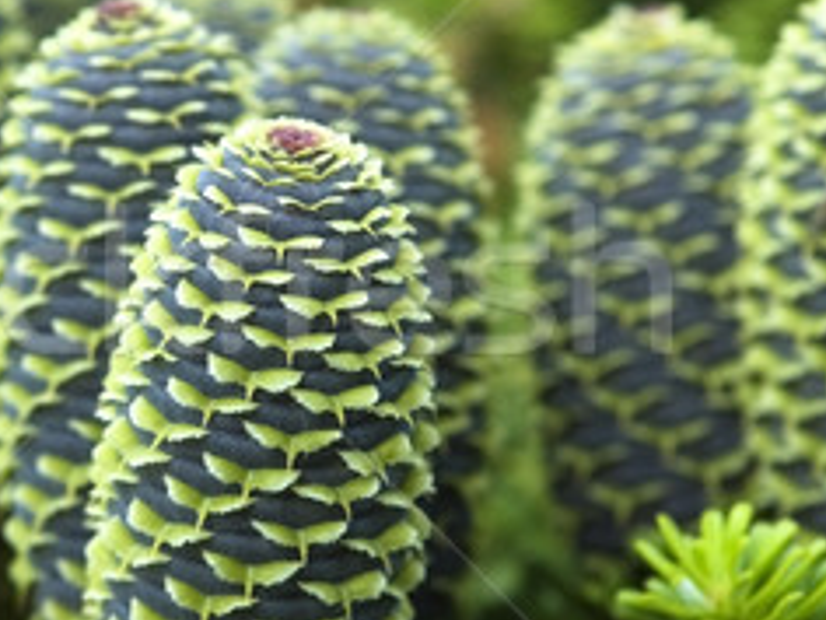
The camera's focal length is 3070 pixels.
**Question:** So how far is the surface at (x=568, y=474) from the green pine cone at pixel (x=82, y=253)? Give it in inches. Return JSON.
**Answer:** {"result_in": 2.7}

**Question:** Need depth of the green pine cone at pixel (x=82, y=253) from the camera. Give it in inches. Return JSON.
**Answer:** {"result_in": 12.2}

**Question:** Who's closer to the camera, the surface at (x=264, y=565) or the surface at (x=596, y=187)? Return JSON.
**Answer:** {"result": "surface at (x=264, y=565)"}

